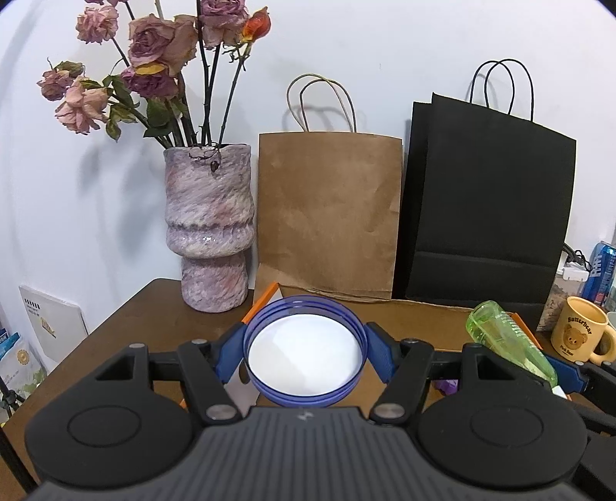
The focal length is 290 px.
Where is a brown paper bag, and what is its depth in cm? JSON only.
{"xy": [328, 205], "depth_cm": 38.9}
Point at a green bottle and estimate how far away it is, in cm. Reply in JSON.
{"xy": [491, 327], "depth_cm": 16.4}
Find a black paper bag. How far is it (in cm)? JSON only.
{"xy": [488, 185], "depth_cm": 30.7}
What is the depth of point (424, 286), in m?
0.36
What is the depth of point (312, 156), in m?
0.38
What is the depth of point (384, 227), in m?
0.39
